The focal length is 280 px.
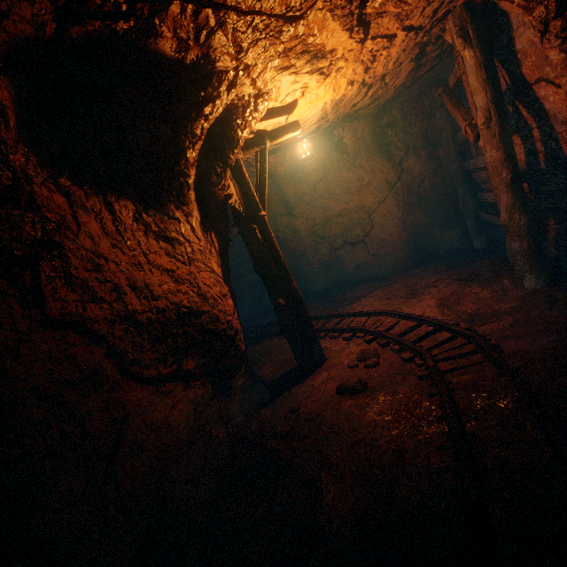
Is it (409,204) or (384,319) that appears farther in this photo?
(409,204)

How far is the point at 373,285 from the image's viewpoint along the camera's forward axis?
8.77 m

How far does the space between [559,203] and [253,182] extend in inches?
278

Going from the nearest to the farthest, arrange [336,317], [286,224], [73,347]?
[73,347]
[336,317]
[286,224]

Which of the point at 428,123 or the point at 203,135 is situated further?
the point at 428,123

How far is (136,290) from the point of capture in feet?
10.2

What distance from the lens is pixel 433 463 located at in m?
2.66

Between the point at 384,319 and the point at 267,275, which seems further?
the point at 384,319

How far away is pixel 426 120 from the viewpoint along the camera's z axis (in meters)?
7.83

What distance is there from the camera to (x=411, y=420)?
10.8 ft

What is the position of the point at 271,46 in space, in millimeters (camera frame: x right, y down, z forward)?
(-132, -2607, 3119)

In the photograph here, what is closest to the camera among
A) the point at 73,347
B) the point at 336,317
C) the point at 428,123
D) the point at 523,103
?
the point at 73,347

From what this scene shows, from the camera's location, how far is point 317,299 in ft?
32.7

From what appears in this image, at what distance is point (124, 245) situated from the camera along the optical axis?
3.15 m

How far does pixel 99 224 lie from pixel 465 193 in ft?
27.9

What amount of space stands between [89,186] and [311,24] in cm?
299

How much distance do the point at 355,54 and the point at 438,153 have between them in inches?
194

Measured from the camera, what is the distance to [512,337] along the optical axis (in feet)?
13.2

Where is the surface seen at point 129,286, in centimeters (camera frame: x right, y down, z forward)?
(-165, 3, 304)

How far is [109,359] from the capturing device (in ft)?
9.04

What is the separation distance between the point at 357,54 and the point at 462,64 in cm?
186

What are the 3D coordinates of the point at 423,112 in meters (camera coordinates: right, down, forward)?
(3.82, -4.67, 7.77)

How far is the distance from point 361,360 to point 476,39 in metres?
5.22
